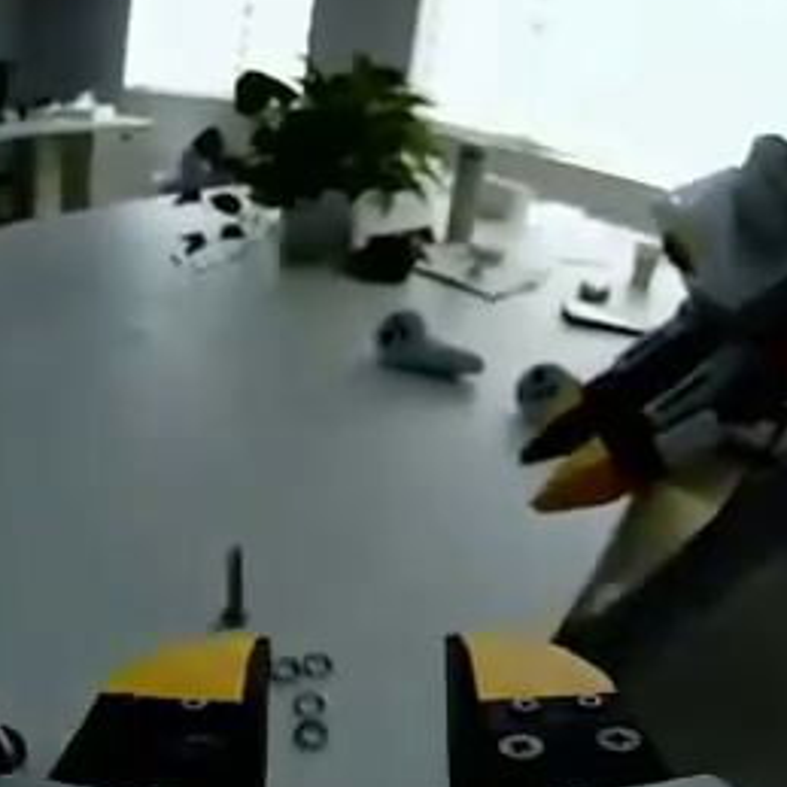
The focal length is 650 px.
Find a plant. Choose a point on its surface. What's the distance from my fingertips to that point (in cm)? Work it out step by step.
Where the fingertips would meet: pixel (336, 601), depth ≈ 12.4 cm
Plant: pixel (347, 135), depth ≈ 99.3 cm
Ahead = object depth - fingertip depth = 99.3 - 12.4 = 86.9 cm
Right of the fingertips ≈ 0.1 cm
Down from the fingertips ≈ -39.9 cm
Distance = √(ahead² + right² + down²) = √(86.9² + 0.1² + (-39.9)²) = 95.6 cm
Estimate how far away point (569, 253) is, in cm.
142.0
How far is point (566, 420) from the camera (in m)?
0.320
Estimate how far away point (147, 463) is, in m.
0.521
